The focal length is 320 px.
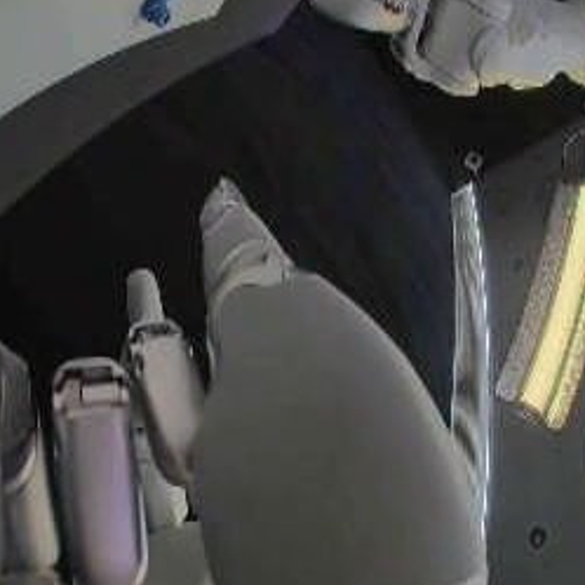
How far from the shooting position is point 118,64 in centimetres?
27.5

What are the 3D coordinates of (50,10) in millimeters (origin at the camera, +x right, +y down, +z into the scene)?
(-138, -146, 130)

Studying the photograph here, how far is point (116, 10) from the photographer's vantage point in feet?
0.621

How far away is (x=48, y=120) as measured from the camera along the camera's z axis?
22.2 cm

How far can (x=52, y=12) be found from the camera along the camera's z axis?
13.4cm

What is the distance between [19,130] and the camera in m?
0.189

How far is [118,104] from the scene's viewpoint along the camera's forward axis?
33.7 cm

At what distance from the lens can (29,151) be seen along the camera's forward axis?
0.723ft

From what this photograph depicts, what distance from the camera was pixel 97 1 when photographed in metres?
0.163

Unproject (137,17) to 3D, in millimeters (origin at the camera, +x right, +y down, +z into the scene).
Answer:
(-124, -199, 220)

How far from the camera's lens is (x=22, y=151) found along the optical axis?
210 millimetres
